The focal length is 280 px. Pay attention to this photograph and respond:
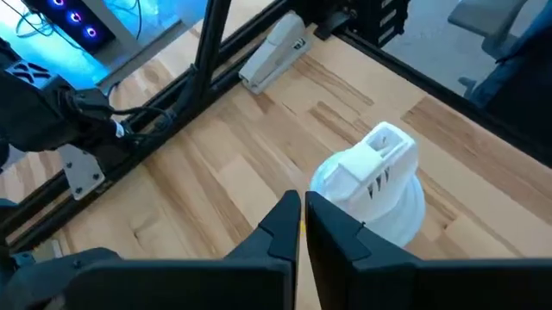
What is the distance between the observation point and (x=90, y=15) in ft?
5.786

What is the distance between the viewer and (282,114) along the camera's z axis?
0.389m

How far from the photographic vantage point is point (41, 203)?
41.4 centimetres

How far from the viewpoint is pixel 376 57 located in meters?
0.388

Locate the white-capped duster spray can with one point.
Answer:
[372,186]

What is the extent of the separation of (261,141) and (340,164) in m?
0.257

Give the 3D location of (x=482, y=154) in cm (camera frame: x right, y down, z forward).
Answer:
(22.1, -0.3, 30.1)

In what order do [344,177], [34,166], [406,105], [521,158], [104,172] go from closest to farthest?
1. [344,177]
2. [521,158]
3. [406,105]
4. [104,172]
5. [34,166]

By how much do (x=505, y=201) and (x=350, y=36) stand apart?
28.9 cm

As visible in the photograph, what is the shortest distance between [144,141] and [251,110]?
0.537ft

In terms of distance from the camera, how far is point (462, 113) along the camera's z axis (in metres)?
0.324

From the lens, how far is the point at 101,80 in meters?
1.737

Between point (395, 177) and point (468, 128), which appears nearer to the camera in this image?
point (395, 177)

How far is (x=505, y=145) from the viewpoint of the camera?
11.75 inches

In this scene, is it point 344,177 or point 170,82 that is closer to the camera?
point 344,177

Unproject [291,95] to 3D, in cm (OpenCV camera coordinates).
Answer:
(1.8, -8.8, 39.8)

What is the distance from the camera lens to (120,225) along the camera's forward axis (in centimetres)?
38.0

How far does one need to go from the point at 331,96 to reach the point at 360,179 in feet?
0.903
